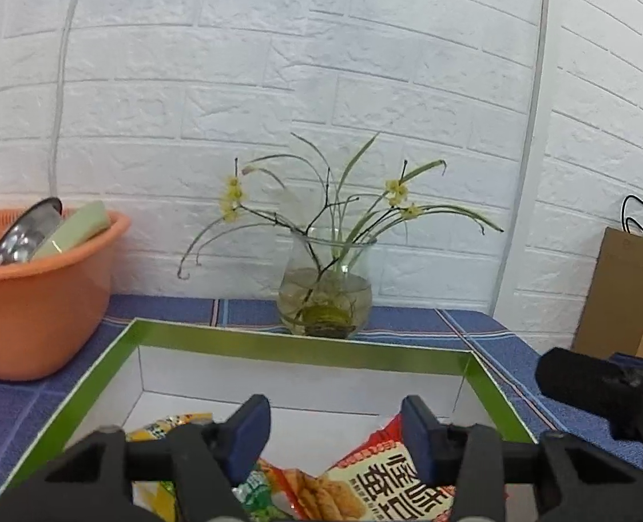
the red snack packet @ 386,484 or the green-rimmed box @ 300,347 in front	the red snack packet
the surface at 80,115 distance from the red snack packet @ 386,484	21.3in
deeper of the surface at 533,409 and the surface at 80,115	the surface at 80,115
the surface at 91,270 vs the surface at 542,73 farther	the surface at 542,73
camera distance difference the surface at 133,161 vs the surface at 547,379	14.6in
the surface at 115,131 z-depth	19.2in
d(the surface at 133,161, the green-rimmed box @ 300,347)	13.7in
